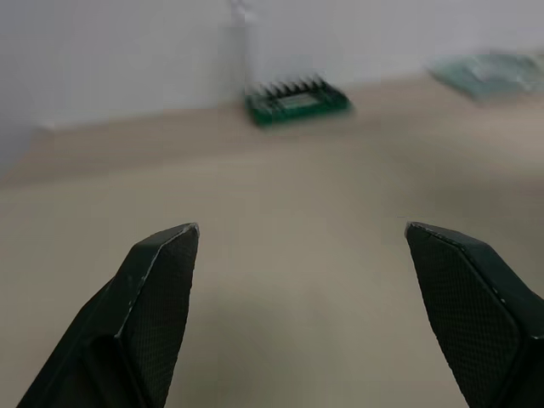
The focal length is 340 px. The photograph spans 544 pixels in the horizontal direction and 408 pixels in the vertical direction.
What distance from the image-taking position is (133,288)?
6.3 centimetres

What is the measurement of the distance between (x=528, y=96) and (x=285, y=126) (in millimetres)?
374

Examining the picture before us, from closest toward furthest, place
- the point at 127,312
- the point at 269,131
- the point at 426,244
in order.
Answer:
1. the point at 127,312
2. the point at 426,244
3. the point at 269,131

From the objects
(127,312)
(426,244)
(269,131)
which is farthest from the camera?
(269,131)

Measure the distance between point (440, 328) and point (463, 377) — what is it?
0.01 meters

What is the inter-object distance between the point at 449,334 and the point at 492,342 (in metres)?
0.02

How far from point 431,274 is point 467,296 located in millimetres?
17

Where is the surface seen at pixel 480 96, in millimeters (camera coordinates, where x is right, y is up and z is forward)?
(316, 166, 505)

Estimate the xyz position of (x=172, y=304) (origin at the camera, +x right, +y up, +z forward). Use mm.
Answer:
(-23, -23, 78)

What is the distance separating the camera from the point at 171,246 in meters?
0.08

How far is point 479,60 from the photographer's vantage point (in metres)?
0.58

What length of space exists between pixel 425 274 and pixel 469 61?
646 mm

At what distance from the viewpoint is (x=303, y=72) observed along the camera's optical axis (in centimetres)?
56.4

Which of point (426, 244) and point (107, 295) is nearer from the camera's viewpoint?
point (107, 295)

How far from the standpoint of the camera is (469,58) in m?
0.59

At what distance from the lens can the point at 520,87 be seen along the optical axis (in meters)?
0.50

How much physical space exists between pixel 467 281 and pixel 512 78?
1.943 ft

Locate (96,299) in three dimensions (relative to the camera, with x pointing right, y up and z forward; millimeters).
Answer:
(-34, -18, 63)

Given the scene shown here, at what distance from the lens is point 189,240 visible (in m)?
0.09

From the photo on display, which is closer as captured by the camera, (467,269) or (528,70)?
(467,269)

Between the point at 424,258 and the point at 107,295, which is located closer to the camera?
the point at 107,295

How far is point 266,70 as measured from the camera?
0.55 meters

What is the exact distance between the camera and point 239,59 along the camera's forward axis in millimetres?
529
